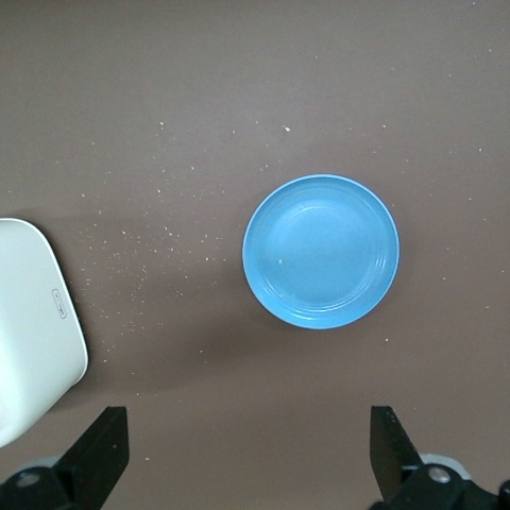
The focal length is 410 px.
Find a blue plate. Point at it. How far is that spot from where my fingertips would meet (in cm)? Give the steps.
Where the fingertips would meet: pixel (250, 415), depth ≈ 16.4 cm
Blue plate: pixel (321, 239), depth ≈ 53.1 cm
Forward = object depth - fingertip depth = 53.1 - 16.4 = 36.7 cm
Right of the fingertips ≈ 6.8 cm
Down from the fingertips ≈ -8.8 cm
Distance = sqrt(forward^2 + right^2 + down^2) = sqrt(36.7^2 + 6.8^2 + (-8.8)^2) = 38.3 cm
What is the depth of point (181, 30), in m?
0.49
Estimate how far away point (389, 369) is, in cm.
57.6
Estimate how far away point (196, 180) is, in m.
0.52
